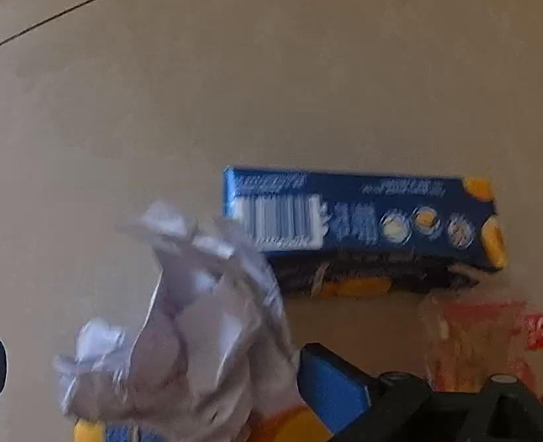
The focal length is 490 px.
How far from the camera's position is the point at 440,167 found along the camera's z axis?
23.1 centimetres

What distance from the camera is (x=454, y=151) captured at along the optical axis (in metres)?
0.23

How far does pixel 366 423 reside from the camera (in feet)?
0.26

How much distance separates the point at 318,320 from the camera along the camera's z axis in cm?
21.0

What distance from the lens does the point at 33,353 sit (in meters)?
0.18

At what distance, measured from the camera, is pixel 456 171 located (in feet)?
0.76

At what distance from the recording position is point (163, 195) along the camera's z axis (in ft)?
0.69

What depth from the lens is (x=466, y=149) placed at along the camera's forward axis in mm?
235
